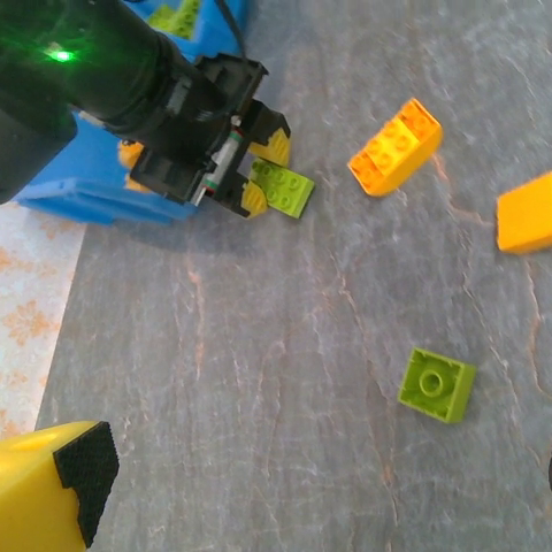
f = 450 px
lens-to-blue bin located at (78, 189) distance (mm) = 387
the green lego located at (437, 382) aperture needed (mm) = 35
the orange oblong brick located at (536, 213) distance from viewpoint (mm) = 230
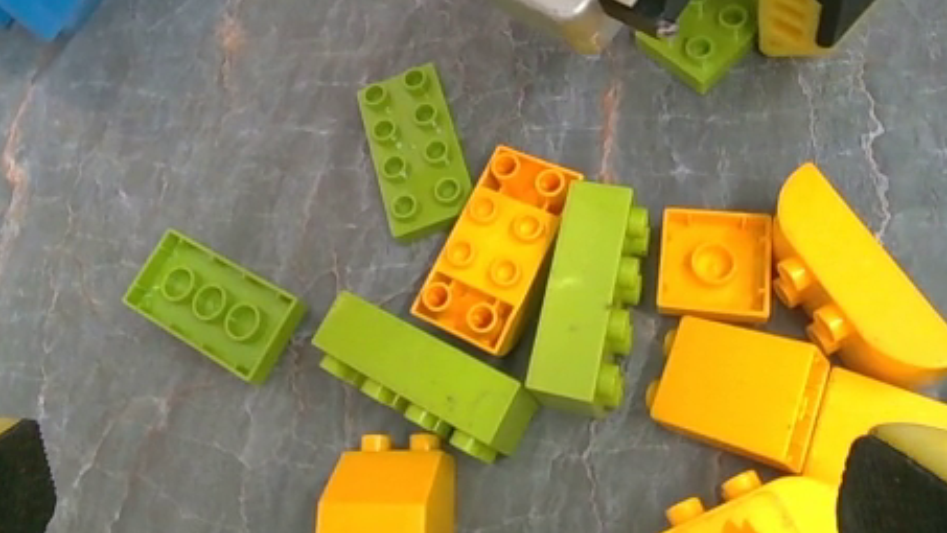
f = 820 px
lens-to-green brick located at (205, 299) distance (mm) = 294
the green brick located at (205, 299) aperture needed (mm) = 32
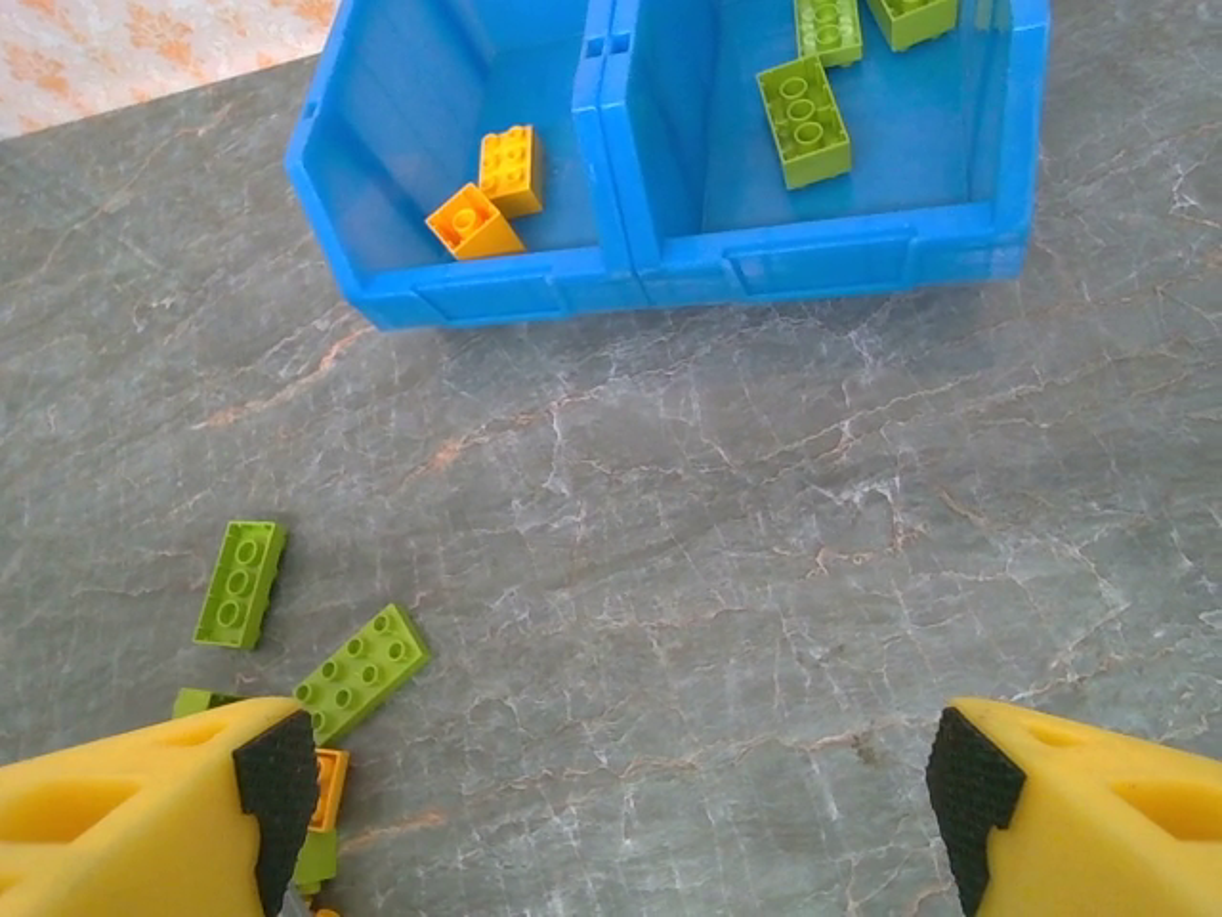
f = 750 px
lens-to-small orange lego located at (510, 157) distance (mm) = 413
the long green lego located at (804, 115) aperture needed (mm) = 33
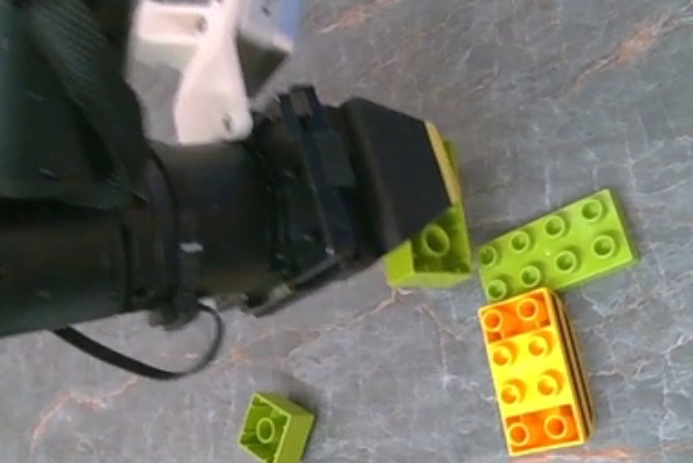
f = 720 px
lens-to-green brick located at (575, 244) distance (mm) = 293
